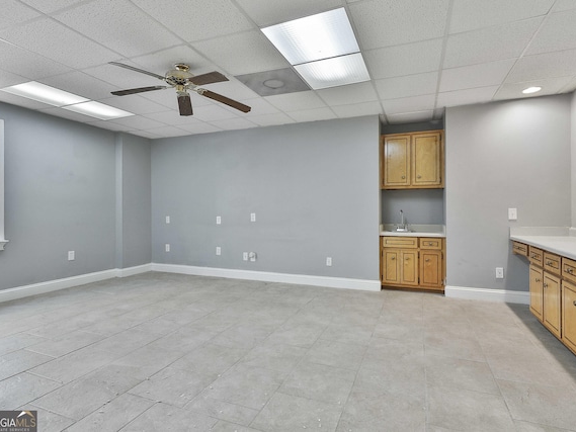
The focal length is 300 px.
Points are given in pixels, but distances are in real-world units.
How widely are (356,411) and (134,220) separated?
5.26 metres

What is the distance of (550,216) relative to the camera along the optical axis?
3615 mm

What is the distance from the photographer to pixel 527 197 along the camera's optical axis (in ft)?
12.2

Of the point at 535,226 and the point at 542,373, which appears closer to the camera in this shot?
the point at 542,373

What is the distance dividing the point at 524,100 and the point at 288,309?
390cm

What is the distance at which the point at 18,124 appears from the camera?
422 cm

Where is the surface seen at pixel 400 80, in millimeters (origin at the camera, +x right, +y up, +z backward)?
(1204, 1449, -3203)

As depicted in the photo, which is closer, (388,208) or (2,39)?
(2,39)

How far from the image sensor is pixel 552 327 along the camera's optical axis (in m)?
2.64

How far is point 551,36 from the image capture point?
2.32 meters

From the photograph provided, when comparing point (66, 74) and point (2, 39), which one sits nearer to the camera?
point (2, 39)

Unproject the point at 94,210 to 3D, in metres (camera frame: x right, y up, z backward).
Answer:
(-3.26, 0.09, -5.23)

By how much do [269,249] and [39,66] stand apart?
3.62 metres

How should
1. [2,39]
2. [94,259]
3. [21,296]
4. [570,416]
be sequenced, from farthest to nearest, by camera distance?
1. [94,259]
2. [21,296]
3. [2,39]
4. [570,416]

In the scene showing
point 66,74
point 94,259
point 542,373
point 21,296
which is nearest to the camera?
point 542,373

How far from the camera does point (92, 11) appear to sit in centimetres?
216

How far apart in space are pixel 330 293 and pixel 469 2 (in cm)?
349

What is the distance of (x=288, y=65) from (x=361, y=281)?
3119 millimetres

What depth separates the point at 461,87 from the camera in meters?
3.35

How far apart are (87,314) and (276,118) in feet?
11.7

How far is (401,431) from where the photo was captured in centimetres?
160

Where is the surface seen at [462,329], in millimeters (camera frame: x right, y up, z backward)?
(1726, -1121, -2950)

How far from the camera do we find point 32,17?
2239 millimetres
